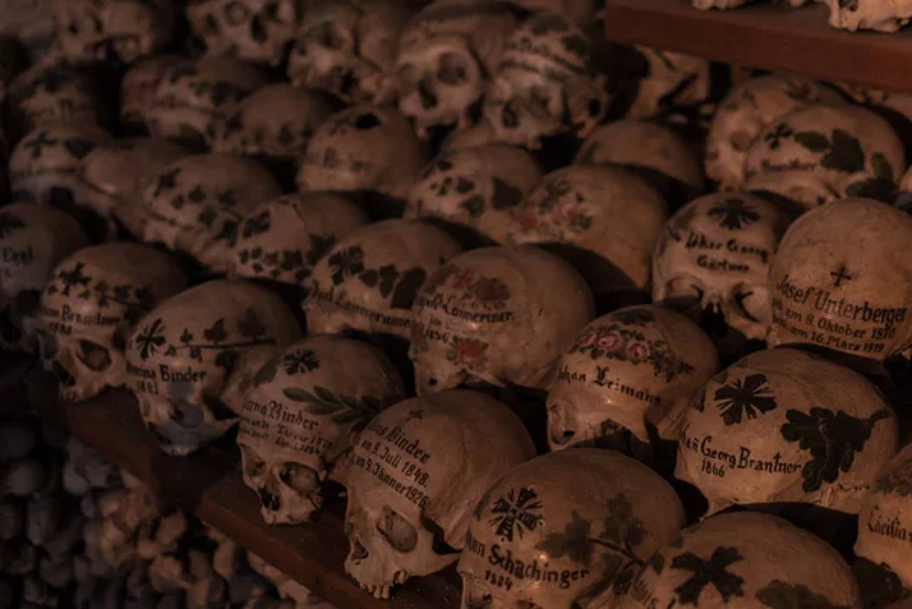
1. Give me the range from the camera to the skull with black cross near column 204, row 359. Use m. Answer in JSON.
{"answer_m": 1.61}
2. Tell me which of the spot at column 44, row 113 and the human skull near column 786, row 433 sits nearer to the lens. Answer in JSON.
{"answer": "human skull near column 786, row 433"}
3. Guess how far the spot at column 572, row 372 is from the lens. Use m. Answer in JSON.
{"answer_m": 1.45}
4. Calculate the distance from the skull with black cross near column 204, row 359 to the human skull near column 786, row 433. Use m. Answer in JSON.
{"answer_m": 0.58}
